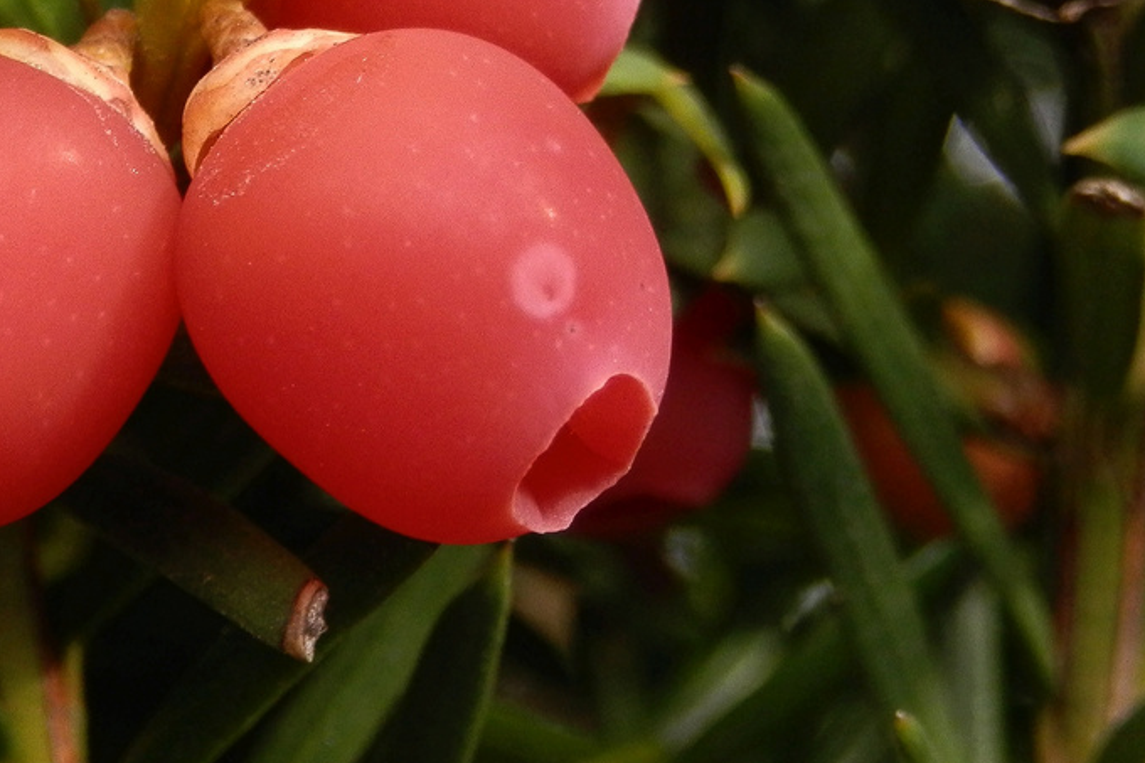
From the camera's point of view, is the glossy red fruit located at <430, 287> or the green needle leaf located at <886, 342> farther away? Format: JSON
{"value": "green needle leaf"}

